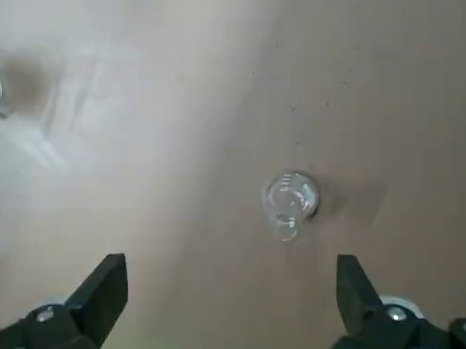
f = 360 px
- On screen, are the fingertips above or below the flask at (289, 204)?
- below
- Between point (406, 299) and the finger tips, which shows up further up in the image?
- the finger tips
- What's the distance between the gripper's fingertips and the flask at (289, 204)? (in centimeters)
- 43.1 cm
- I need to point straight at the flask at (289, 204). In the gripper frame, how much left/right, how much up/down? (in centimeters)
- right: 6.5 cm / down: 10.8 cm
